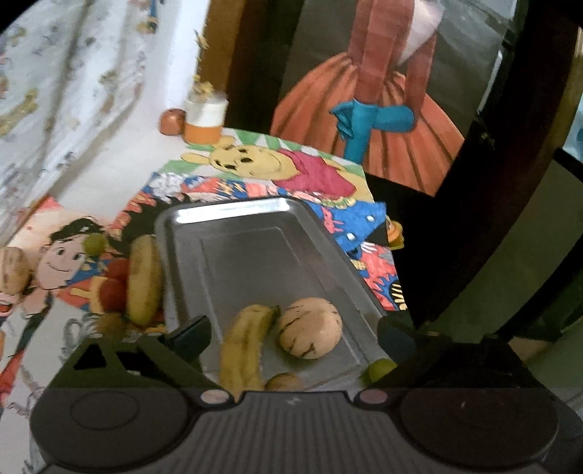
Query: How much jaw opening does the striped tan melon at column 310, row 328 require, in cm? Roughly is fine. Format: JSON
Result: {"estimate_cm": 5}
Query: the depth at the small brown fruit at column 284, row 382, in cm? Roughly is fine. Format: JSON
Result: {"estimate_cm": 18}
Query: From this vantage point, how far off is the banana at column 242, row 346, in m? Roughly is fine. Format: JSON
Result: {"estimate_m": 0.19}
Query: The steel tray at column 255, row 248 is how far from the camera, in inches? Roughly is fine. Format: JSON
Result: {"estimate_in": 12}
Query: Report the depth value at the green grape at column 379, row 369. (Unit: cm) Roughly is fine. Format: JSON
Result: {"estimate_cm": 21}
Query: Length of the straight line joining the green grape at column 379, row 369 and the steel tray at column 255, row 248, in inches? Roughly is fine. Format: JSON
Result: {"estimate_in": 7}
